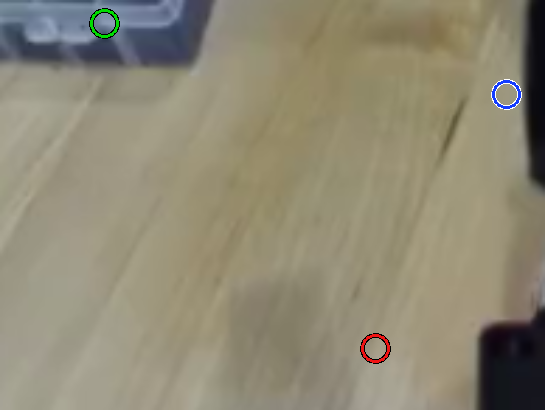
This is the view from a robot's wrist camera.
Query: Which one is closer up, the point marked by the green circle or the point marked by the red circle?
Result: point marked by the red circle
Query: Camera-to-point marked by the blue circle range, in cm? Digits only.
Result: 33.1
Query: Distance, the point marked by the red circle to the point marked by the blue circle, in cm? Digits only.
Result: 10.9
